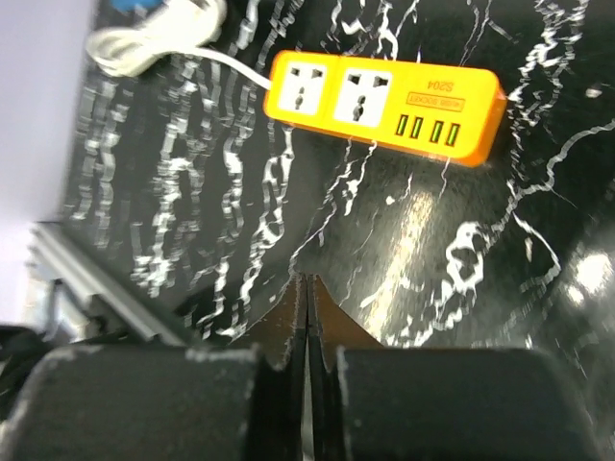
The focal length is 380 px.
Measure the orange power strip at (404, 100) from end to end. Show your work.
Real size: about 16.0 cm
Endpoints: (272, 71), (499, 122)
Size in pixels = sqrt((499 - 272)^2 + (122 - 71)^2) = 233 px
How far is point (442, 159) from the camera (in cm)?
24.2
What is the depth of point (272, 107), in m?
0.278
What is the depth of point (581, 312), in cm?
20.2
